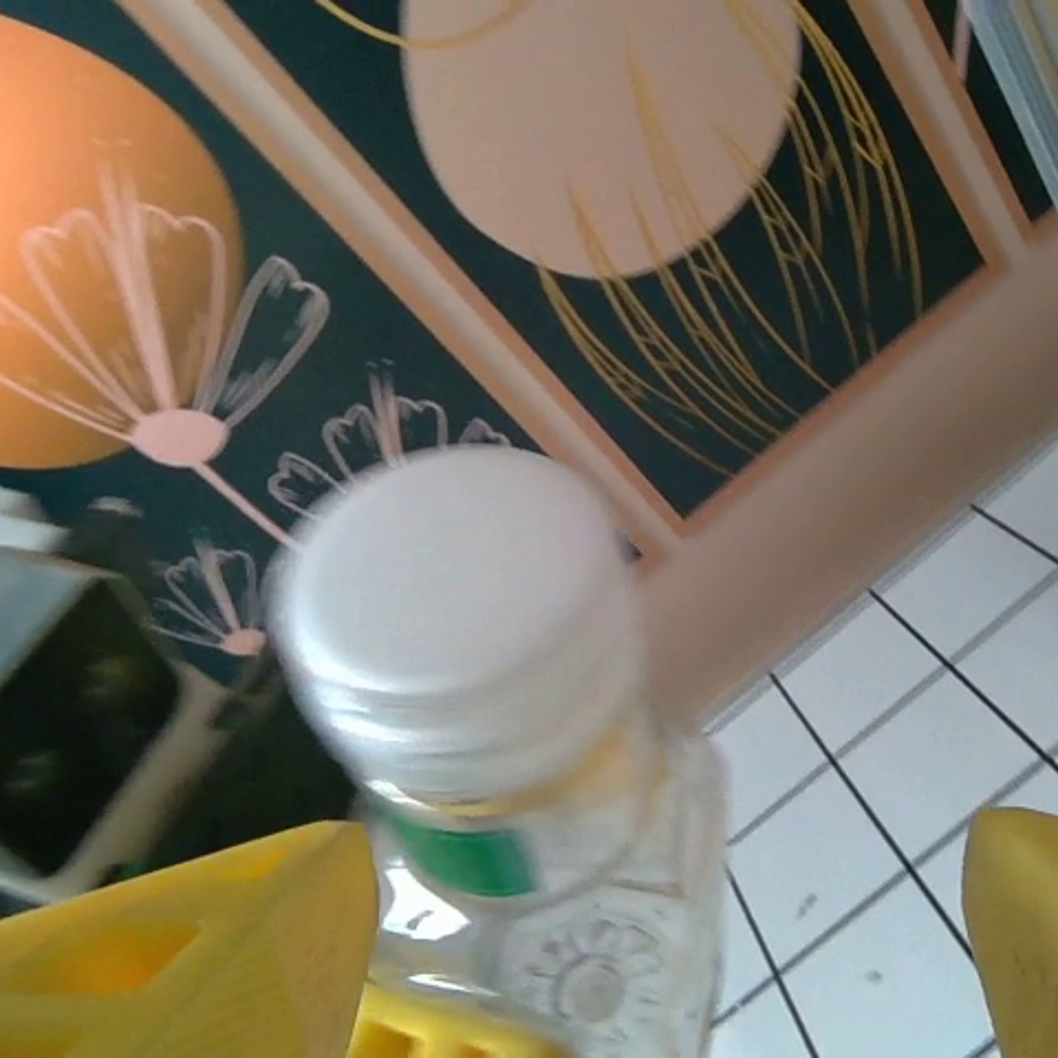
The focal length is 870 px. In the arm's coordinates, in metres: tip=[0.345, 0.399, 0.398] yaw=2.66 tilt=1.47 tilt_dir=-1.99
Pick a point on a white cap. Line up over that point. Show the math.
White cap: pixel (457, 638)
Going straight down, the gripper lands: below the picture
Offset right in the picture ≈ -0.006 m
Offset up in the picture ≈ 0.012 m
Picture right, in the arm's axes = (cos(yaw), sin(yaw)) = (cos(2.66), sin(2.66)) = (-0.886, 0.463)
Picture up, in the arm's axes = (-sin(yaw), cos(yaw)) = (-0.463, -0.886)
Move = offset right × picture right + offset up × picture up = -0.006 × (-0.886, 0.463) + 0.012 × (-0.463, -0.886) = (0.000, -0.013) m
Target = tip + move = (0.345, 0.399) + (0.000, -0.013) = (0.345, 0.386) m
Distance to move = √(0.000² + (-0.013)²) = 0.013 m
Lined up before moving (within 0.02 m)? 0.013 < 0.02, so yes
